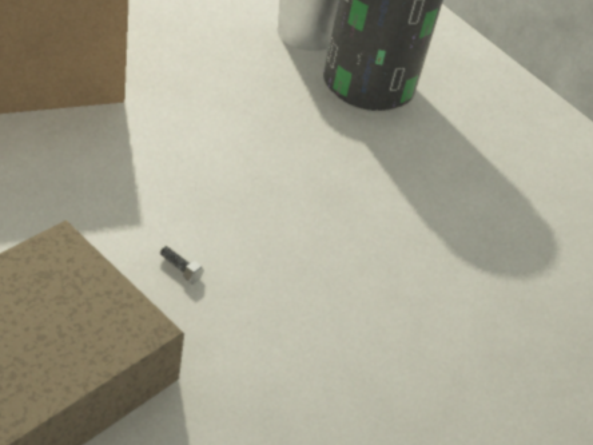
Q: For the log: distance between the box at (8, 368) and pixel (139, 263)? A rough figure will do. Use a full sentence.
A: The vector from the box at (8, 368) to pixel (139, 263) has a length of 14 cm.
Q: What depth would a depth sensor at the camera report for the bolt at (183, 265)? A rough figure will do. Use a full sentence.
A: The distance from the camera to the bolt at (183, 265) is 57 cm.
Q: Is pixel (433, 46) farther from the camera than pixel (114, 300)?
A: Yes
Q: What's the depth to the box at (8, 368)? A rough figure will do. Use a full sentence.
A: The box at (8, 368) is at a depth of 45 cm.
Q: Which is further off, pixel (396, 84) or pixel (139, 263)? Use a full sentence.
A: Of the two, pixel (396, 84) and pixel (139, 263), the farther is pixel (396, 84).
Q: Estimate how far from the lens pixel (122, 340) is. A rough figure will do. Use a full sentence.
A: The depth at pixel (122, 340) is 48 cm.
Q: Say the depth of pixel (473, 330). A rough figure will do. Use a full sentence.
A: The distance from the camera to pixel (473, 330) is 58 cm.
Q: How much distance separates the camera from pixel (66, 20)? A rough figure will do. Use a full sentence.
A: Measured from the camera, pixel (66, 20) is 63 cm away.
